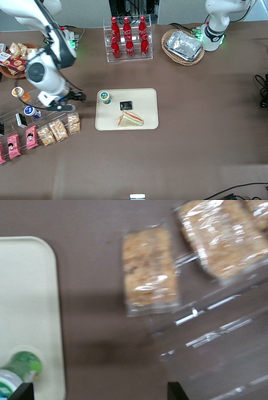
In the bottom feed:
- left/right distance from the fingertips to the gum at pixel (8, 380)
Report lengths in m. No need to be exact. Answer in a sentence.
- The left-right offset of the gum at pixel (8, 380) with respect to the end effector is 0.12 meters to the left.
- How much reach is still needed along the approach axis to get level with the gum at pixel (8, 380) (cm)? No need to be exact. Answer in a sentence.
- In the pointing direction, the distance still to close between the jaws and the gum at pixel (8, 380) is 12 centimeters.
